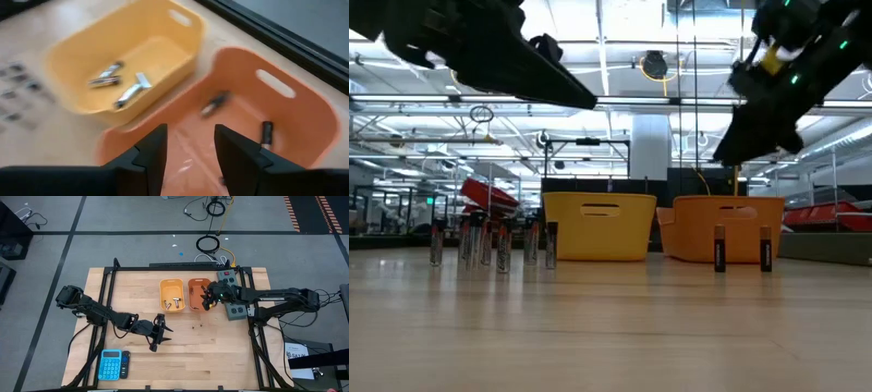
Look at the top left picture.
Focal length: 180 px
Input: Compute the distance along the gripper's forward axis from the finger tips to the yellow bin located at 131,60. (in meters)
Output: Around 0.220 meters to go.
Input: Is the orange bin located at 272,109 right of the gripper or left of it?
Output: Hmm, right.
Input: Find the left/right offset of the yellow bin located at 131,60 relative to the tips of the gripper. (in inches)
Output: 3.5 inches left to line up with the yellow bin located at 131,60.
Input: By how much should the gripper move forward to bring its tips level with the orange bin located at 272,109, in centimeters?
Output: 10.4 centimeters or so.
